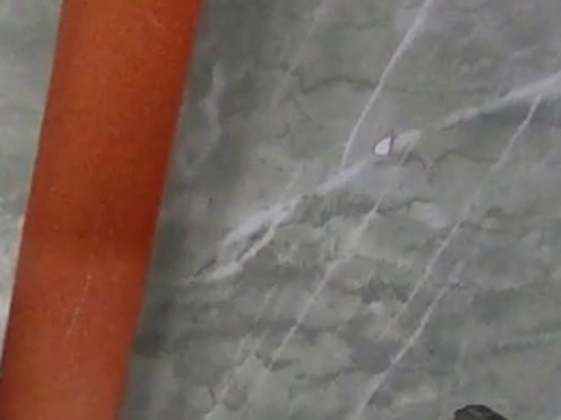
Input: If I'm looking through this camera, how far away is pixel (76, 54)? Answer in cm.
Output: 15.8 centimeters.
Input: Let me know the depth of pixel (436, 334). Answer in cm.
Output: 17.2 centimeters.
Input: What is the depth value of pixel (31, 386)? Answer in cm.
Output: 16.4 centimeters.
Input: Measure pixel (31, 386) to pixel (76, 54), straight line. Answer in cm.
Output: 5.9 centimeters.
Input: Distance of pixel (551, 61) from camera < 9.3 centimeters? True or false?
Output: False.
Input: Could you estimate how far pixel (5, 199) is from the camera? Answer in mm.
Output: 164 millimeters.
